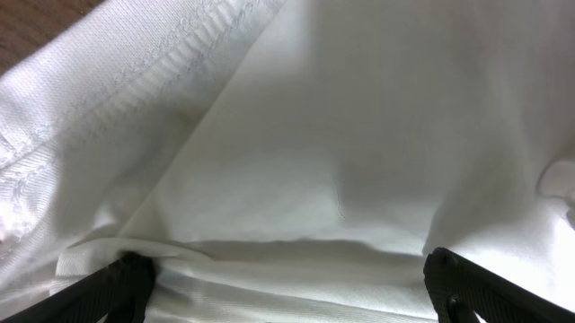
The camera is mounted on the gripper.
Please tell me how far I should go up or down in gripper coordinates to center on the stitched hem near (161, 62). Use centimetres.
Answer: up: 6.2 centimetres
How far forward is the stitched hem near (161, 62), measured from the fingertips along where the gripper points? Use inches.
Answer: 0.5 inches
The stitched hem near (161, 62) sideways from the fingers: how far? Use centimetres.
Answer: left: 3.4 centimetres
